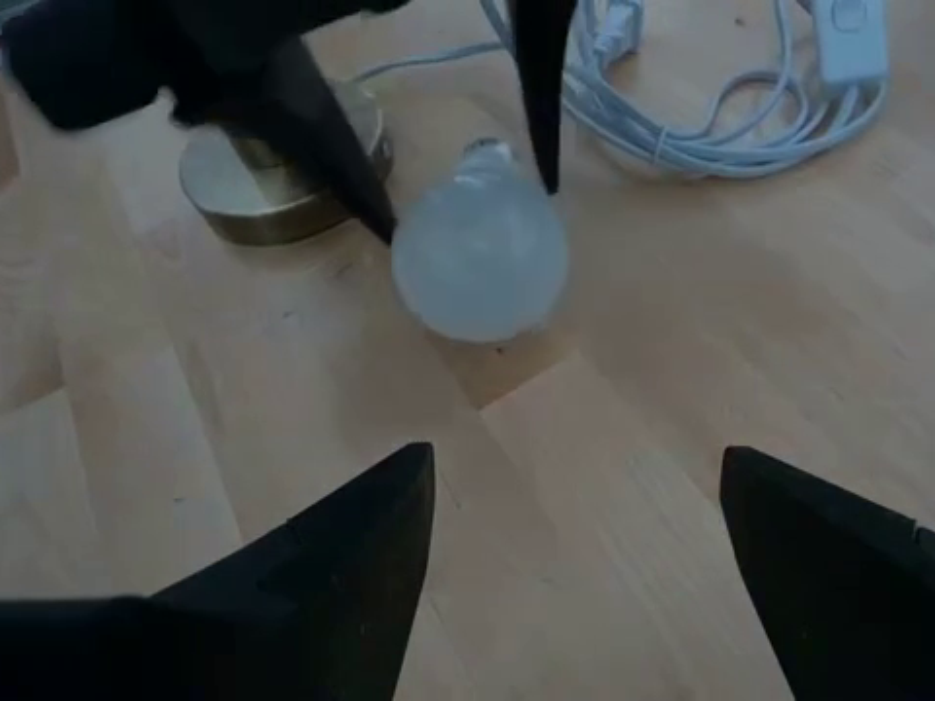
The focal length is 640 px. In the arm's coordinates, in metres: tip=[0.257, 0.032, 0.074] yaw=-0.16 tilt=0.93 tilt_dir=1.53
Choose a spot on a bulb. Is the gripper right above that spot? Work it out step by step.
Bulb: at (480, 258)
Spot straight below the gripper: (606, 579)
Offset right in the image ≈ -0.033 m
Offset up in the image ≈ 0.094 m
Image right, in the arm's axes = (cos(yaw), sin(yaw)) = (cos(-0.16), sin(-0.16)) = (0.987, -0.159)
Image up, in the arm's axes = (-sin(yaw), cos(yaw)) = (0.159, 0.987)
Move = offset right × image right + offset up × image up = -0.033 × (0.987, -0.159) + 0.094 × (0.159, 0.987) = (-0.018, 0.098) m
New position = tip + move = (0.257, 0.032) + (-0.018, 0.098) = (0.239, 0.130) m
Distance to move = √((-0.018)² + 0.098²) = 0.100 m
Lined up (within 0.02 m)? 0.100 ≥ 0.02, so no
